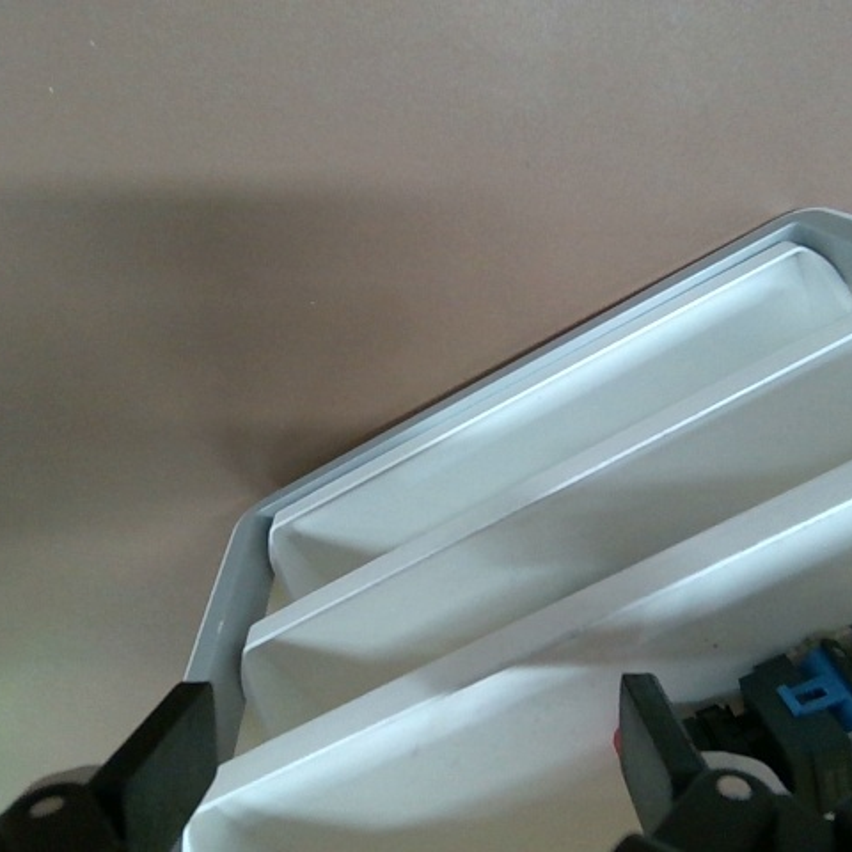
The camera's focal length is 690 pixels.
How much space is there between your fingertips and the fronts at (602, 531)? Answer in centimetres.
~10.0 cm
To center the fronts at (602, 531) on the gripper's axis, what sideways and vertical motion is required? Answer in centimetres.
right by 5.8 cm, then up by 2.1 cm
